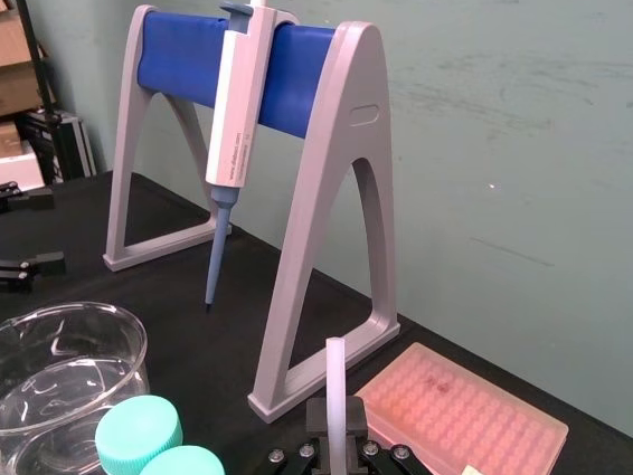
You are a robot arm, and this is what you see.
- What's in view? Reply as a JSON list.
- ["pipette", "pipette stand", "clear glass container", "teal caps", "pink box", "gripper", "black table surface", "wall", "boxes"]
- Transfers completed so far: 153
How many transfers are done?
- 153 transfers
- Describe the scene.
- A pipette hangs on a stand with grey legs and a blue crossbar, on a black surface beside a pale green wall. A clear glass container and two teal caps are at the lower left, and a pink box with a grid pattern is at the lower right. Part of a gripper shows at the bottom edge, and there are boxes in the far left background.
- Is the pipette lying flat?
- No, it's hanging on the stand.
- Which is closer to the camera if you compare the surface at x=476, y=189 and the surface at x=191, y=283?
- The closer one is the surface at x=191, y=283.
